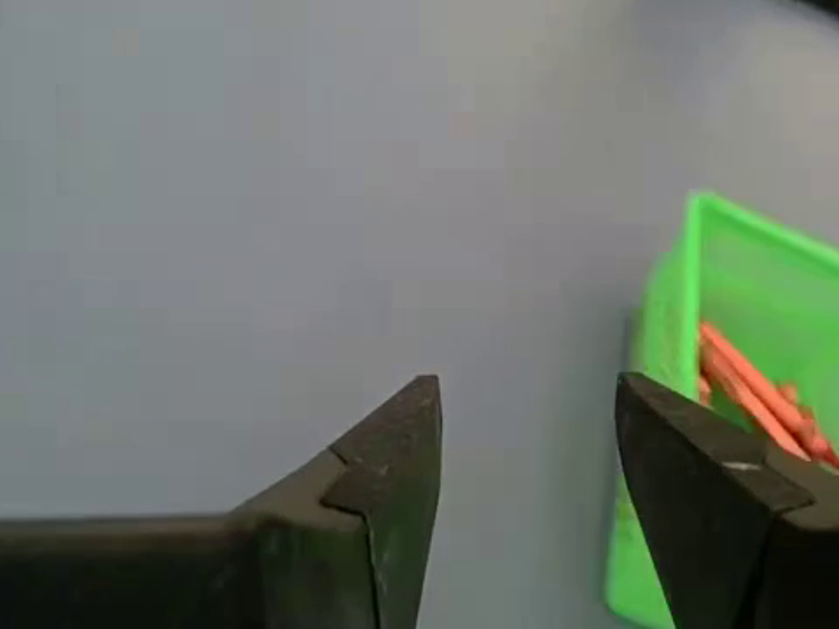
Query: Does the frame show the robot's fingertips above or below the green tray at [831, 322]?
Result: below
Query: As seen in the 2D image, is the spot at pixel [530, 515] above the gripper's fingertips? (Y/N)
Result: N
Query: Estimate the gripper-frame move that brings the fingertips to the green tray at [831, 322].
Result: right 139 mm / down 31 mm / forward 126 mm
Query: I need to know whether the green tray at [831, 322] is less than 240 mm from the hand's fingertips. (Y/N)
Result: Y
